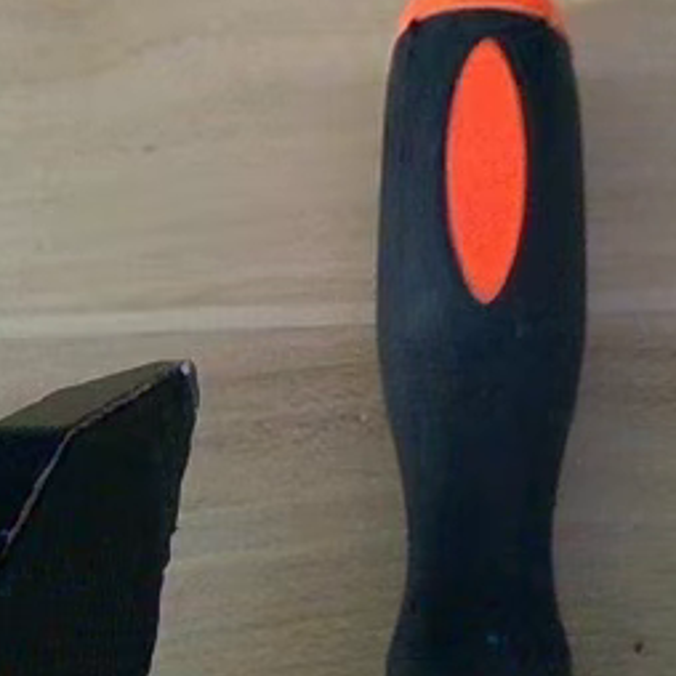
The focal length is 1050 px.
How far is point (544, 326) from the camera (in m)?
0.118
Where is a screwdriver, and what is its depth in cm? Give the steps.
Location: (477, 264)
Edge pixels: (397, 453), (562, 453)
Size in pixels = 562 - 397 = 165 px
Physical size ~ 1.8 cm
Distance from the camera = focal length * physical size / size in pixels = 1050 * 1.8 / 165 = 11.5 cm
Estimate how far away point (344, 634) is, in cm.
12.2
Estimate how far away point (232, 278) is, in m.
0.137
